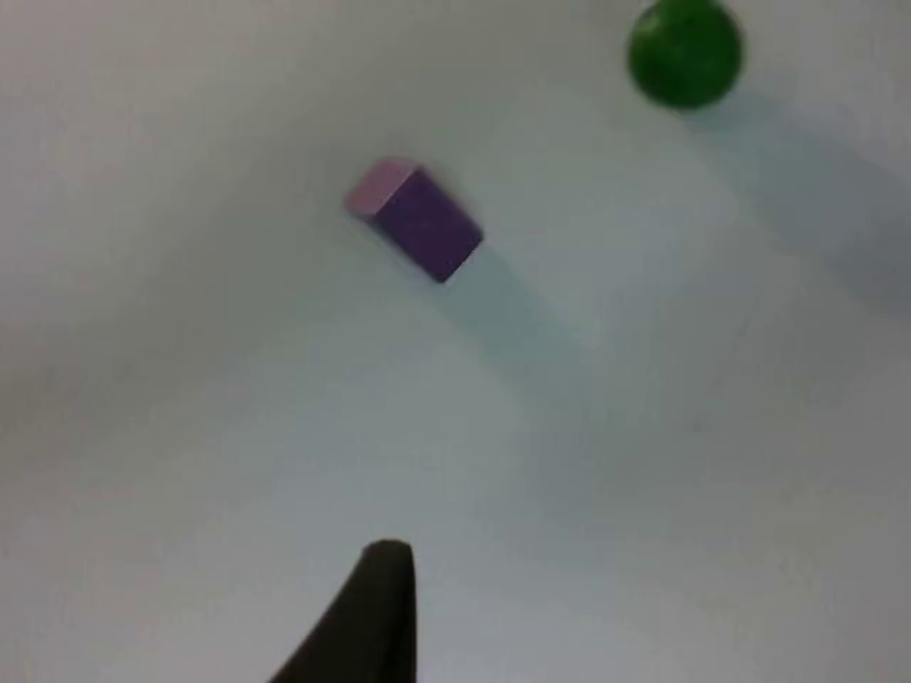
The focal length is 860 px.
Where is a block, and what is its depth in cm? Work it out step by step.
Pixel: (414, 218)
Edges: (393, 244), (439, 186)
Span in pixels = sqrt((439 - 393)**2 + (244 - 186)**2) = 74 px
Real span ~ 3.3 cm
Distance = focal length * real span / span in pixels = 860 * 3.3 / 74 = 38.4 cm
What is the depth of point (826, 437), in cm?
33.0
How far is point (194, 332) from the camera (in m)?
0.38
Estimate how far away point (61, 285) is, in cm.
39.5
